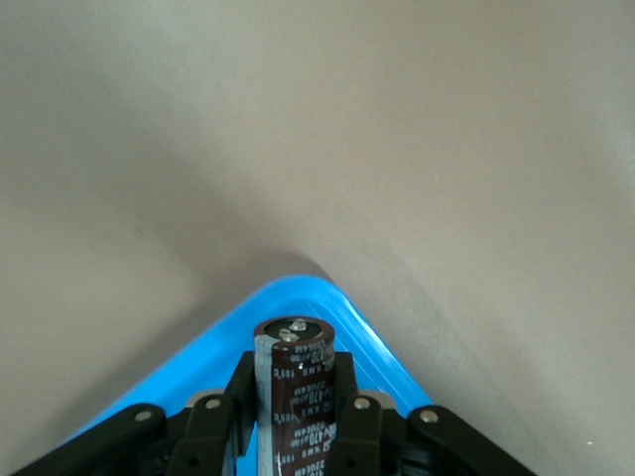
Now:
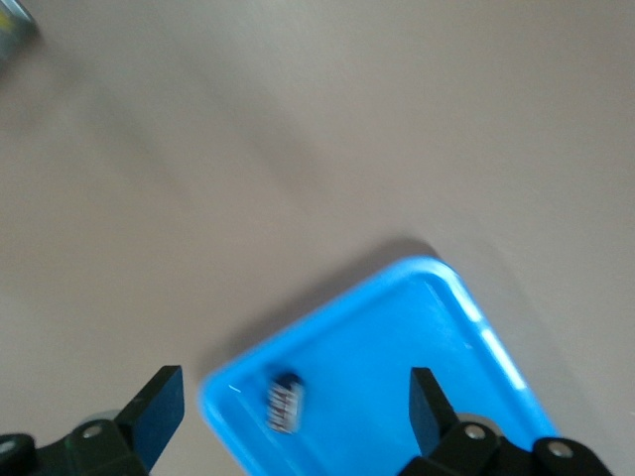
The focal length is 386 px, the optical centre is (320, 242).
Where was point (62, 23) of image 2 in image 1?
out of view
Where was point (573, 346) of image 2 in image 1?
[510, 370]
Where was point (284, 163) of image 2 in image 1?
[98, 164]
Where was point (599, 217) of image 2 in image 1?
[517, 204]
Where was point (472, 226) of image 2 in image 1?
[365, 230]
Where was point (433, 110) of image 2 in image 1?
[294, 81]
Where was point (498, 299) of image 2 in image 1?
[411, 322]
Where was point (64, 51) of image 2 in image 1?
out of view
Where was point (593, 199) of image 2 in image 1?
[507, 183]
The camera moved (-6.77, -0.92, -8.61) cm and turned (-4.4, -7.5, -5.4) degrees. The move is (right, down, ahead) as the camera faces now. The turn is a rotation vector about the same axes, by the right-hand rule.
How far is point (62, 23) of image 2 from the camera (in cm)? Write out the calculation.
Match in image 1: out of view, so can't triangulate
Estimated depth ≈ 32.1 cm
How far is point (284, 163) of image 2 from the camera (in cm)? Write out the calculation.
Match in image 1: (98, 164)
Lens distortion: small
Without the rotation = (98, 164) rotated by (4.4, 7.5, 5.4) degrees = (166, 121)
Disparity in x = 166 − 284 = -118 px
Pixels from centre = 166 − 320 = -154 px
Depth = (focal length × move right − pixels from centre × move ahead) ÷ disparity = (386 × (-6.77) − (-154) × (-8.61)) ÷ (-118) = (-2613.22 − 1325.94) ÷ (-118) = -3939.16 ÷ (-118) = 33.4 cm
